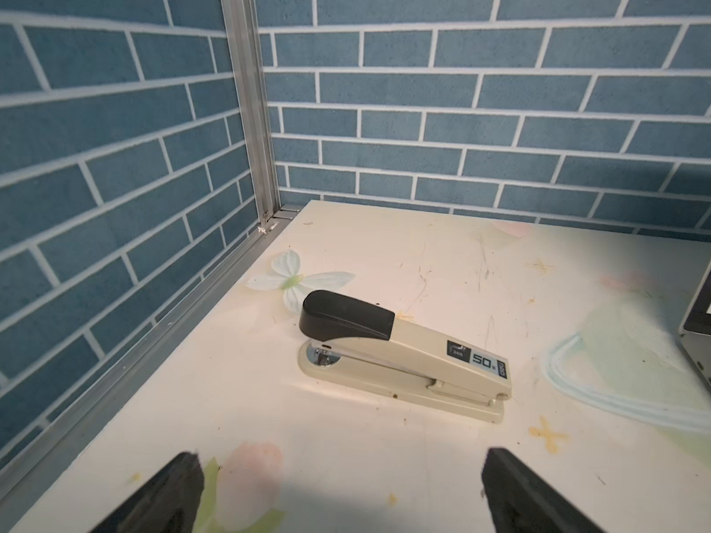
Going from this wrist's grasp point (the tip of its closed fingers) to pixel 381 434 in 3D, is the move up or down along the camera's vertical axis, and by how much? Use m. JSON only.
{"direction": "down", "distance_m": 0.047}

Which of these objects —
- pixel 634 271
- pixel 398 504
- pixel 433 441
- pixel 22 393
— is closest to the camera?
pixel 398 504

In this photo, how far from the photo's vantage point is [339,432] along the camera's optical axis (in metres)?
0.190

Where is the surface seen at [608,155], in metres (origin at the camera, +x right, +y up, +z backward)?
(0.324, 0.131, -0.408)

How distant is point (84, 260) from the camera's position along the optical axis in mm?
247

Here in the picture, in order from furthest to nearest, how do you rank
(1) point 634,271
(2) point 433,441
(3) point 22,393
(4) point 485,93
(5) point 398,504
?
(4) point 485,93 > (1) point 634,271 > (3) point 22,393 > (2) point 433,441 > (5) point 398,504

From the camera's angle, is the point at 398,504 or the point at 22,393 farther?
the point at 22,393

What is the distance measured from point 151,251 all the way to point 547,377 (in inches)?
15.23

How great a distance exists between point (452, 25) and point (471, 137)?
0.125 meters

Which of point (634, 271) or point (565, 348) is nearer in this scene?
point (565, 348)

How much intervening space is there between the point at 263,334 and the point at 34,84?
0.231 m

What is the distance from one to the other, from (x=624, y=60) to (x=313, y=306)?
44.1 centimetres

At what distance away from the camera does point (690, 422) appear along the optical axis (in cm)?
20.9

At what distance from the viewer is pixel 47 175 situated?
21.6 centimetres

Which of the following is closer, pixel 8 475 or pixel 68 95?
pixel 8 475

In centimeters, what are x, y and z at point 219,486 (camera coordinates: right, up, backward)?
(-7.9, -11.9, -16.2)

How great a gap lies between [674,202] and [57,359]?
0.701 metres

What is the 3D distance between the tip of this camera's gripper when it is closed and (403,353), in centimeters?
10.7

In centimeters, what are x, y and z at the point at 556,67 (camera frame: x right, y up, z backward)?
(23.8, 21.9, -38.1)

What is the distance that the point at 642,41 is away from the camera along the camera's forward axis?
0.355 metres

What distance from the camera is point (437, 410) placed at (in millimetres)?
205

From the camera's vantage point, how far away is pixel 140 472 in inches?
6.57

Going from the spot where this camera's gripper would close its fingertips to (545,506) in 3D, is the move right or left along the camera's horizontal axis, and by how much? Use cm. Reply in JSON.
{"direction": "right", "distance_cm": 4.7}

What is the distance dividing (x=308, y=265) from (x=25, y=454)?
0.267m

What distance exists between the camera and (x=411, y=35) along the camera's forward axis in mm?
395

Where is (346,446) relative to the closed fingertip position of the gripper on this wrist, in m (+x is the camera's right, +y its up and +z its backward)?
(-0.002, -0.051, -0.092)

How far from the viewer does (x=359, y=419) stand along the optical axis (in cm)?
19.8
